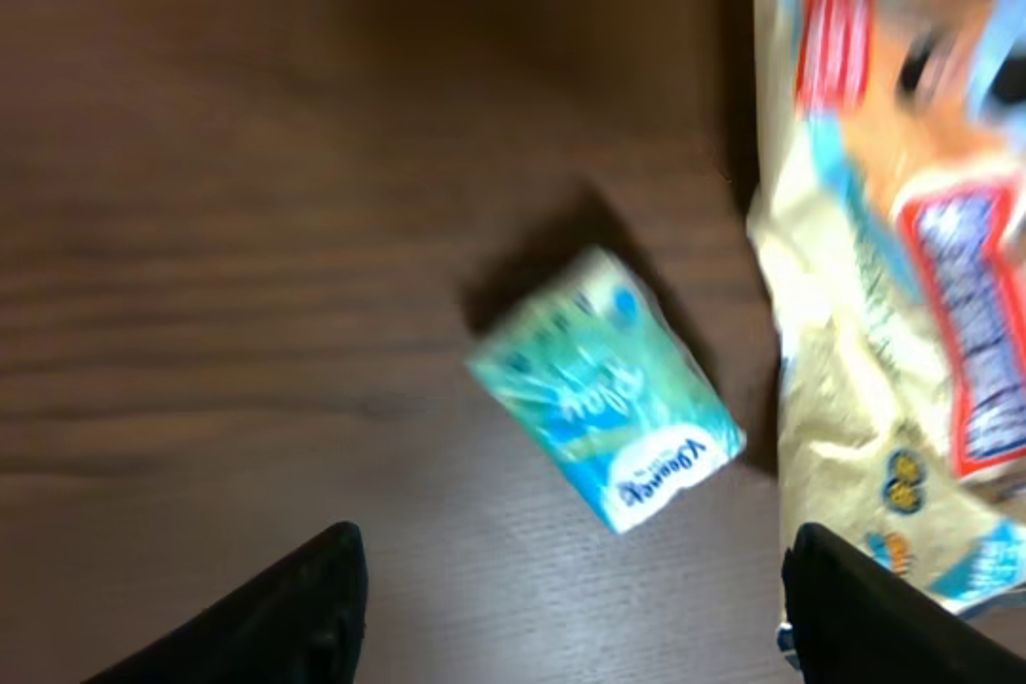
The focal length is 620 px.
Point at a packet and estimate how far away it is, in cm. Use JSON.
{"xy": [586, 367], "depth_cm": 16.9}
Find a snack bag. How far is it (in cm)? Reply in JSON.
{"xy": [939, 103], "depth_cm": 15.6}
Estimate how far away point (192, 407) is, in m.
0.193
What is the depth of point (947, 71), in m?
0.152
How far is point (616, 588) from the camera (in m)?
0.225
